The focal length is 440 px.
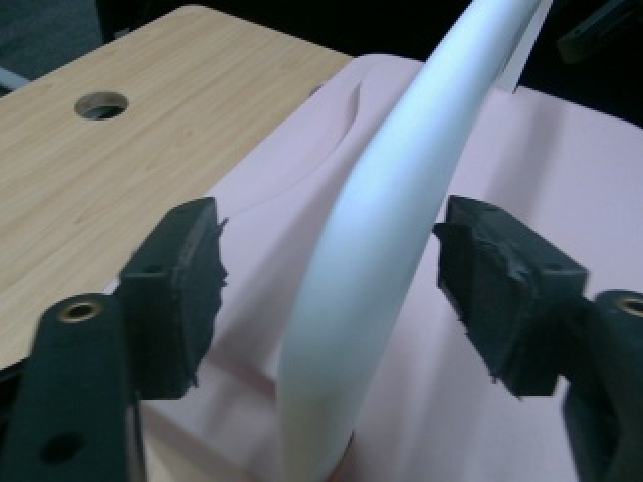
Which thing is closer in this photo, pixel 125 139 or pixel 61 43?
pixel 125 139

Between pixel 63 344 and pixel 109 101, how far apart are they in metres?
0.43

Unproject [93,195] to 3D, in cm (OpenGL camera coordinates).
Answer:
(-18.4, 3.6, -34.0)

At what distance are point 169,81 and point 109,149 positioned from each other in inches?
4.84

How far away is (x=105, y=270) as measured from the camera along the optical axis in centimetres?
29.6

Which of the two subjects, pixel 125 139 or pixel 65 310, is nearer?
pixel 65 310

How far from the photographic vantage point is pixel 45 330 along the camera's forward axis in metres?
0.07

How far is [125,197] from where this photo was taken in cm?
34.2

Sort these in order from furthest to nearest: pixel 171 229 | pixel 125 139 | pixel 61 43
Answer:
pixel 61 43, pixel 125 139, pixel 171 229

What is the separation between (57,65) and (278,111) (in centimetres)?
159.3

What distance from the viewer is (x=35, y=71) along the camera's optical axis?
1.56 meters

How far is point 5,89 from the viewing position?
142.7 cm

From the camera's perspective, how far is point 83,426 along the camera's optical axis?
0.165ft

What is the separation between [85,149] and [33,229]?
9.6 centimetres

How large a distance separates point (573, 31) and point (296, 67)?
11.64 inches

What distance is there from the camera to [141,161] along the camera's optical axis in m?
0.37

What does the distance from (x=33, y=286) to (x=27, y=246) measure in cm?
3.8

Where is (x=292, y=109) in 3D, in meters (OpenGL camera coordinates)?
(-0.031, 0.137, -0.452)

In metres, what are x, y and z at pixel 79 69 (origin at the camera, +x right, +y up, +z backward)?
(-0.262, 0.186, -0.453)

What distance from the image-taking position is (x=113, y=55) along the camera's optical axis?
47.8 cm

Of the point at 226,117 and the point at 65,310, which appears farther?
the point at 226,117

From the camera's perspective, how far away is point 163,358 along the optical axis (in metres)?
0.08

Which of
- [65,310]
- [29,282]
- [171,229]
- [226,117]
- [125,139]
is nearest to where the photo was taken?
[65,310]
